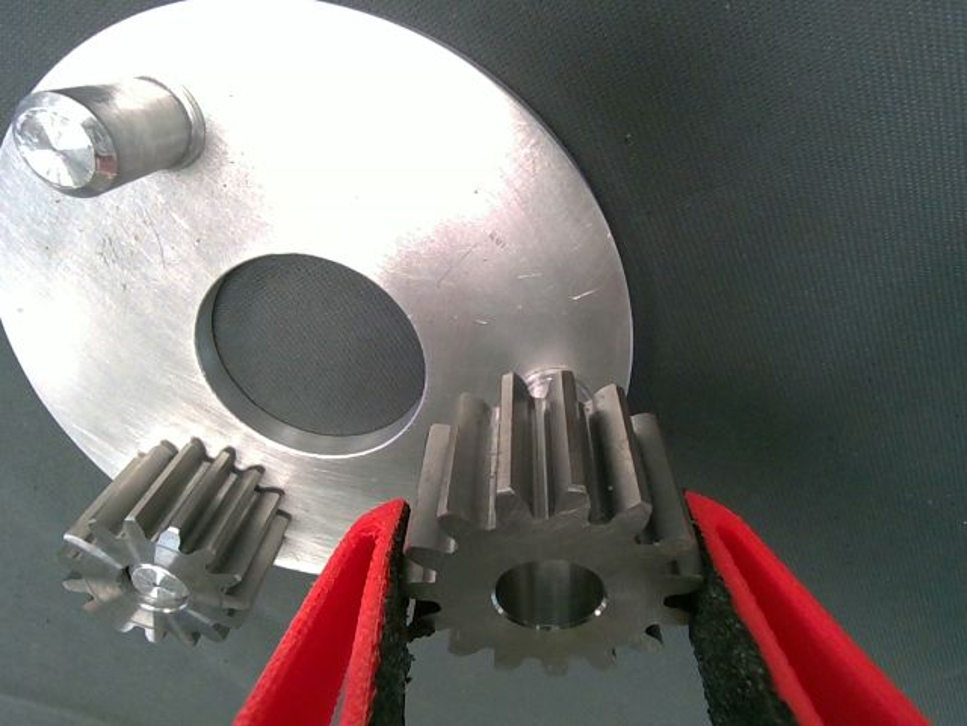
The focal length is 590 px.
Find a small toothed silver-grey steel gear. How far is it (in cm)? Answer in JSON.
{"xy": [173, 551], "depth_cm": 11.8}
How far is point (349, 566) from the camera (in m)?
0.080
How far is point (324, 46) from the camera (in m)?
0.094
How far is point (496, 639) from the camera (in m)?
0.088
